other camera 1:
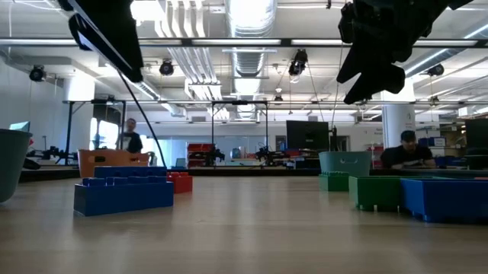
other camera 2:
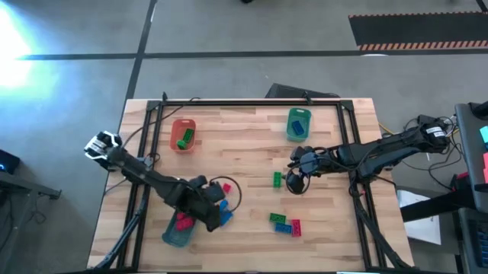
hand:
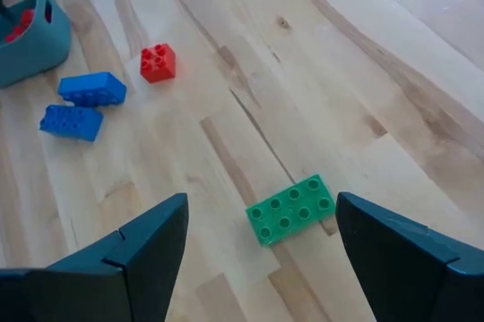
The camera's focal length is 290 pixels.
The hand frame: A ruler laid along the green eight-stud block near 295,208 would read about 63 mm.
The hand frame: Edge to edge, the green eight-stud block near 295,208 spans 32 mm.
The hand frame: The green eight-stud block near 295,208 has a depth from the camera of 218 mm.
